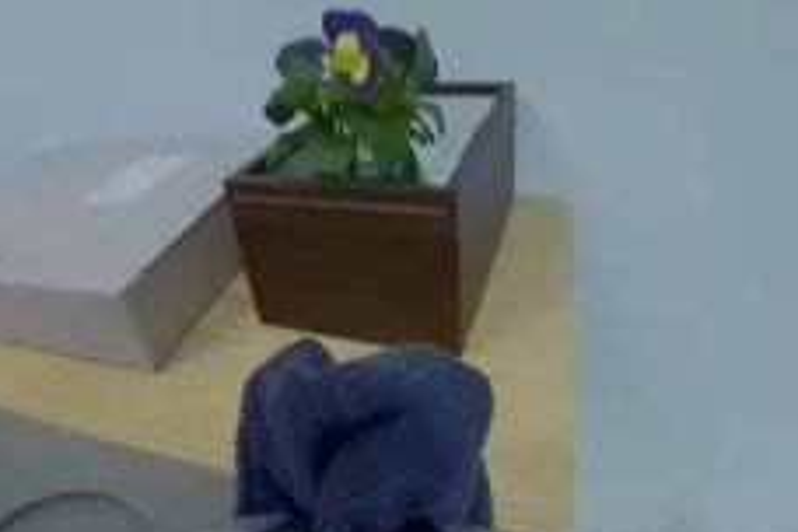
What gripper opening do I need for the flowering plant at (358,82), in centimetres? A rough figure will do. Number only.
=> 8
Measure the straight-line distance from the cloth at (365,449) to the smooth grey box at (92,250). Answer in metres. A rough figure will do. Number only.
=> 0.27
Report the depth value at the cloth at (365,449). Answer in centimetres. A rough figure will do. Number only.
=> 10
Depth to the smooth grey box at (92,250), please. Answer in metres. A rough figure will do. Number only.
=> 0.30
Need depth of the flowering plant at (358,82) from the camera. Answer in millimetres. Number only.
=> 240
